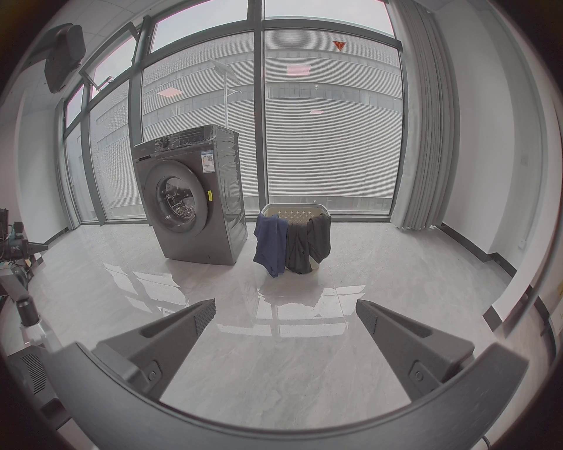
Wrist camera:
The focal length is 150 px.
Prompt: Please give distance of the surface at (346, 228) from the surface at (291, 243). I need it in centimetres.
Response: 85.5

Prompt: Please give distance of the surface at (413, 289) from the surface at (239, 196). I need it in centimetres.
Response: 127.9

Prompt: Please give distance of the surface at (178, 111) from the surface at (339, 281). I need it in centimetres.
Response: 207.8

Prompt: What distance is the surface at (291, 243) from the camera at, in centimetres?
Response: 78.8

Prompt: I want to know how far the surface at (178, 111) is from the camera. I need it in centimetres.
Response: 115.1

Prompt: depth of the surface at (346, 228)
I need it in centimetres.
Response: 141.2

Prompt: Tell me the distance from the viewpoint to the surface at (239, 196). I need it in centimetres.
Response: 104.7

